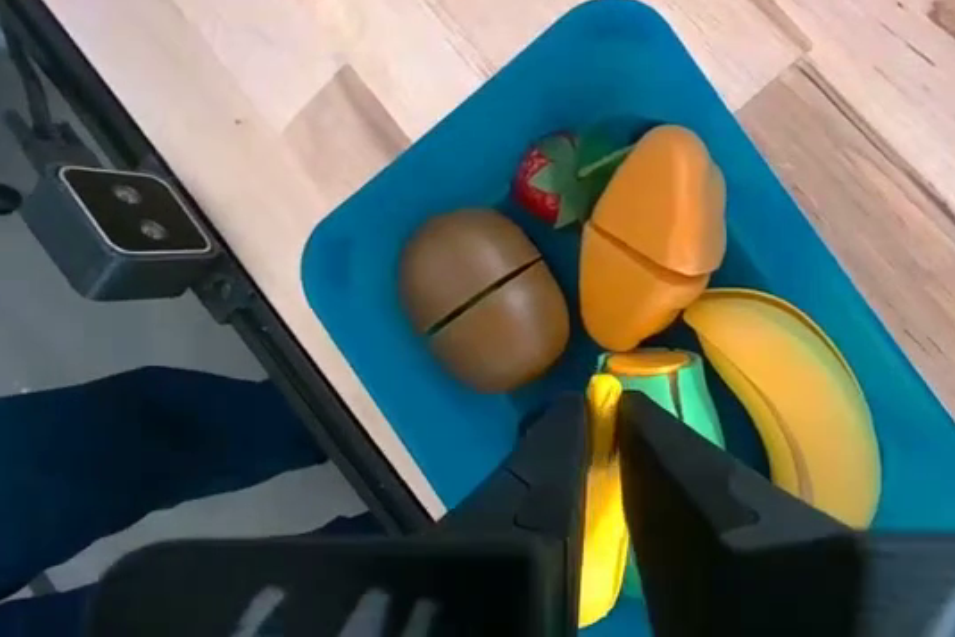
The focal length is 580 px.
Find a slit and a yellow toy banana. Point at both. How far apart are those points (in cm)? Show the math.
Slit: at (482, 295), depth: about 18.7 cm
Yellow toy banana: at (791, 397), depth: about 17.8 cm
Difference across the image: about 10.1 cm
Depth difference = 18.7 - 17.8 = 0.9 cm
Distance = sqrt(difference across the image^2 + depth difference^2) = sqrt(10.1^2 + 0.9^2) = 10.1 cm
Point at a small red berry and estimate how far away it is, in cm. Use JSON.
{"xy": [541, 179], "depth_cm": 18.0}
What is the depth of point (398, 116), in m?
0.23
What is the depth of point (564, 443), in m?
0.08
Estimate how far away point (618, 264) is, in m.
0.17
